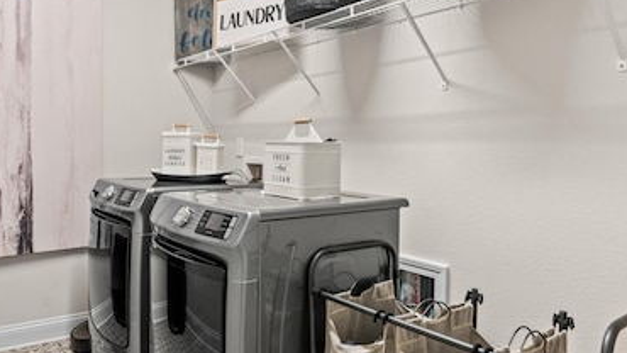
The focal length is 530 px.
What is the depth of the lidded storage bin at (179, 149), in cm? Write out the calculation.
Endpoints: (179, 124), (179, 175)
True span ≈ 25.2 cm
Span in the image = 175 - 124 = 51 px
Distance from the camera = focal length * true span / span in the image = 530 * 25.2 / 51 = 261.9 cm
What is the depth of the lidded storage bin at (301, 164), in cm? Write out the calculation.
Endpoints: (301, 119), (301, 200)
True span ≈ 28.5 cm
Span in the image = 200 - 119 = 81 px
Distance from the camera = focal length * true span / span in the image = 530 * 28.5 / 81 = 186.5 cm
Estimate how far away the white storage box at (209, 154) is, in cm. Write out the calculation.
Endpoints: (209, 133), (209, 174)
True span ≈ 20.1 cm
Span in the image = 174 - 133 = 41 px
Distance from the camera = focal length * true span / span in the image = 530 * 20.1 / 41 = 259.8 cm
